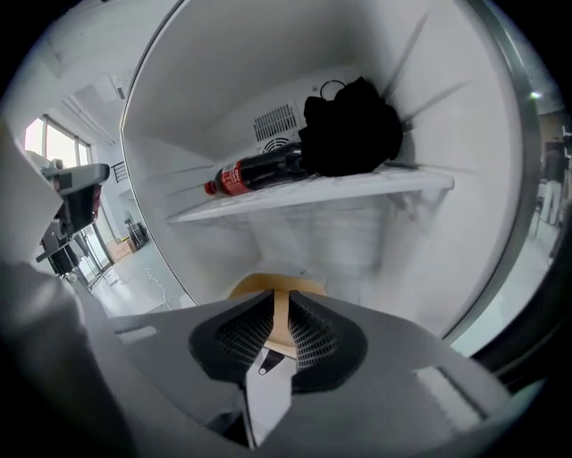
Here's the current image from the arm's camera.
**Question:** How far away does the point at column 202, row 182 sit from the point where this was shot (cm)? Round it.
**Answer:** 28

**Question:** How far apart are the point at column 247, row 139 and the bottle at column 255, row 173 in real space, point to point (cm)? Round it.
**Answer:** 12

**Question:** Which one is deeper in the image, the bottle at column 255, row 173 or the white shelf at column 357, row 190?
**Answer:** bottle

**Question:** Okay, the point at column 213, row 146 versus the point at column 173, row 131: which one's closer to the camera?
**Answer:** point at column 173, row 131

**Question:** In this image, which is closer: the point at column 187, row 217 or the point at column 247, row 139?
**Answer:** point at column 187, row 217

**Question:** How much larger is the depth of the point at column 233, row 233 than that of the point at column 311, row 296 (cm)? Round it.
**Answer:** 25

